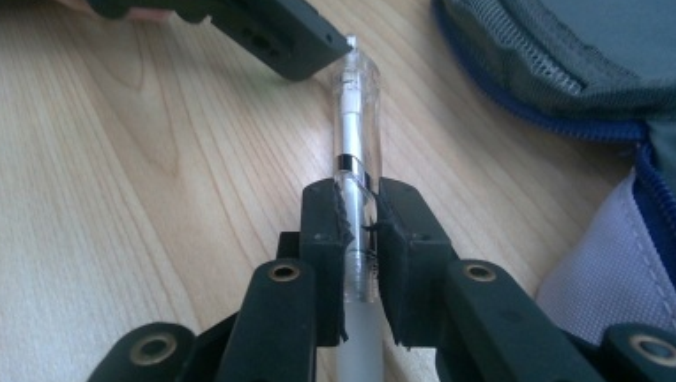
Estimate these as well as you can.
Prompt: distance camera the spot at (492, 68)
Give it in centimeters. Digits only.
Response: 11.5

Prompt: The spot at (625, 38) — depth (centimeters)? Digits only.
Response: 11.5

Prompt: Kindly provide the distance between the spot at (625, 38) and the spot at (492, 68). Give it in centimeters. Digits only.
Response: 3.9

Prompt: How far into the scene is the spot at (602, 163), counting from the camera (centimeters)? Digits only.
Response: 12.8

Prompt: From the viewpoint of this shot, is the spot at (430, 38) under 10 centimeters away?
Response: no

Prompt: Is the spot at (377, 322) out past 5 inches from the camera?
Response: no

